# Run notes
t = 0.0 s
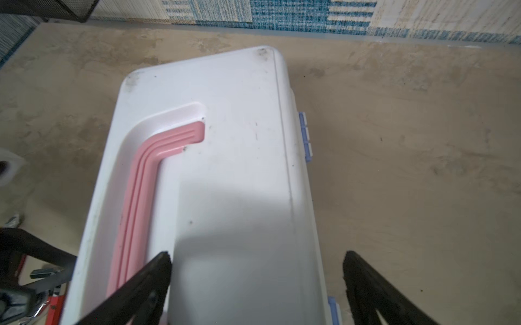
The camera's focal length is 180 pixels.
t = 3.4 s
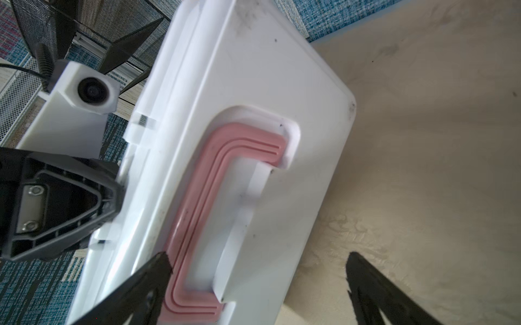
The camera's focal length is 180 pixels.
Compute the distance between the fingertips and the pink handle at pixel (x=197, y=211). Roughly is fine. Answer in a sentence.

It's 4 cm.

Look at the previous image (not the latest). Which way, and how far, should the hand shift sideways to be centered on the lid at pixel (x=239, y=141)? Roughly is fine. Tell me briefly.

Looks like 1 cm to the left.

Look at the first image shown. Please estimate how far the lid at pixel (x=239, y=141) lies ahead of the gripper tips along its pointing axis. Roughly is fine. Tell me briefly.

4 cm in the pointing direction.

